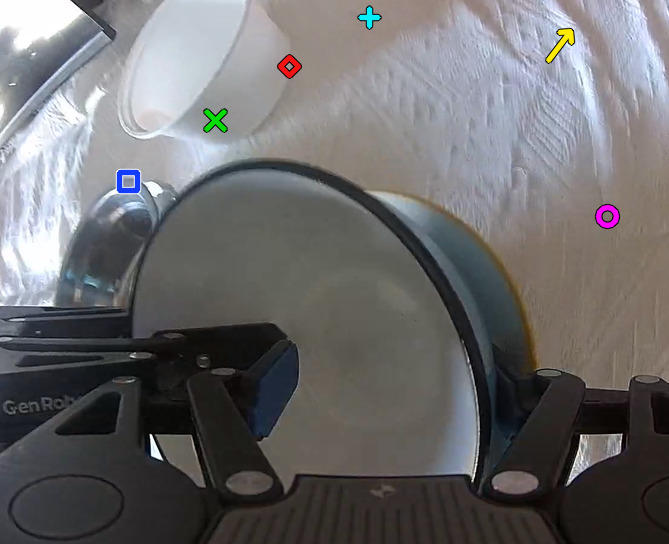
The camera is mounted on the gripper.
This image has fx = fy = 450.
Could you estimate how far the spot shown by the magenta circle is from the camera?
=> 7.2 inches
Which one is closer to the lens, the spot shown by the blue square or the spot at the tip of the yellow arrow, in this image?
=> the spot at the tip of the yellow arrow
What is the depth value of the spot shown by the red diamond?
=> 12.8 inches
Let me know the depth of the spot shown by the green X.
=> 11.5 inches
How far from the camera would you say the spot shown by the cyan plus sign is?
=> 11.6 inches
